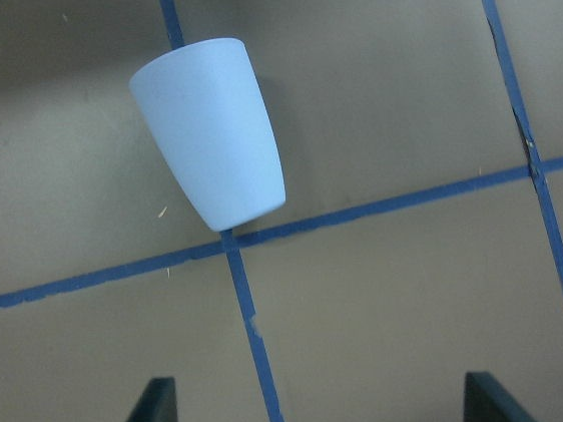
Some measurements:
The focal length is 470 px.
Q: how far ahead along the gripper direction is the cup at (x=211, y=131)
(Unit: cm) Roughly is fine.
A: Still 12 centimetres.
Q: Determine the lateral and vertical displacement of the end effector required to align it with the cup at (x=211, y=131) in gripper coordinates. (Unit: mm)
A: Shift 55 millimetres left and 96 millimetres up.
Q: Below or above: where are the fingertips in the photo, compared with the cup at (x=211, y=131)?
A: In the photo, the fingertips are below the cup at (x=211, y=131).
